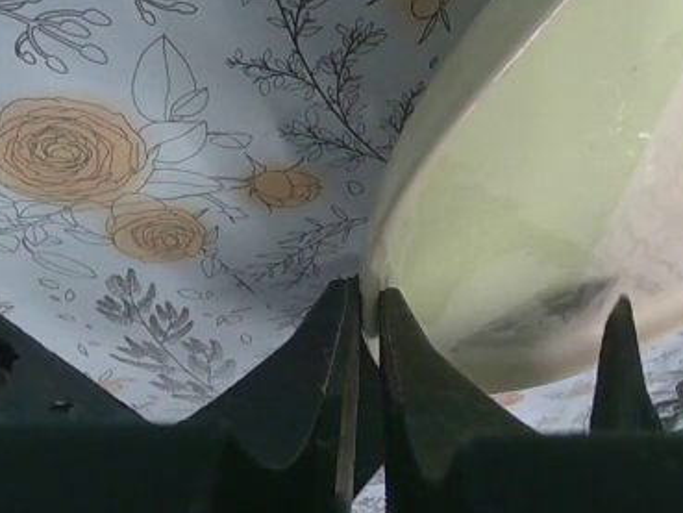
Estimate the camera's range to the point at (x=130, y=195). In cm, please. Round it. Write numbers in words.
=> nineteen centimetres
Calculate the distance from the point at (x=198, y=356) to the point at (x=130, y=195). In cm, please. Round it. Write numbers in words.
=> ten centimetres
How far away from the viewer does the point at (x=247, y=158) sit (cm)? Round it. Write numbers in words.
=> nineteen centimetres
